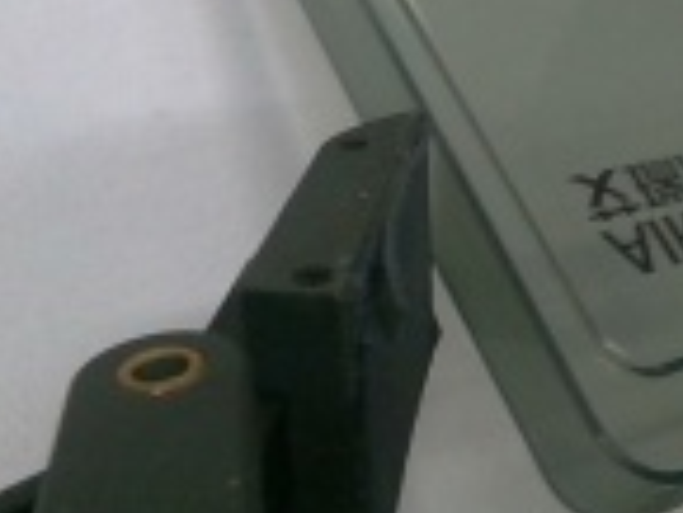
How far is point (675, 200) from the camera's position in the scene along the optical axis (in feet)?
0.46

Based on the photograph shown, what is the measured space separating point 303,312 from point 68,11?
7.5 cm

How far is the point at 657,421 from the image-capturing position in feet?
0.41

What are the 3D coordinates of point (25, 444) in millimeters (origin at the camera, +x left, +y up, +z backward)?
(30, -18, -108)

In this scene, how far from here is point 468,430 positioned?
122 mm

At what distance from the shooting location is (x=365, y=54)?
132 millimetres

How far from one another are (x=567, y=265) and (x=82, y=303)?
56mm

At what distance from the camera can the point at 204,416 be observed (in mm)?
65

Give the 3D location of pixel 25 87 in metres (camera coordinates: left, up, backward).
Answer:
(0.035, 0.020, -0.125)

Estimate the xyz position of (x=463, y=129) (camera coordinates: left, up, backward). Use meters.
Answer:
(-0.016, 0.017, -0.133)

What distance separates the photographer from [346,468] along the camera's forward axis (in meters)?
0.07

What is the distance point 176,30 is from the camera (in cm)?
13.5

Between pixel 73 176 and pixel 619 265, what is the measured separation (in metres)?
0.07

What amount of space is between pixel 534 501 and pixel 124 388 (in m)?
0.07

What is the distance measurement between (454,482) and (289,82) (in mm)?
55

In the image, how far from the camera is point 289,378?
0.238ft

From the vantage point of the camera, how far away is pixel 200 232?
0.12 metres
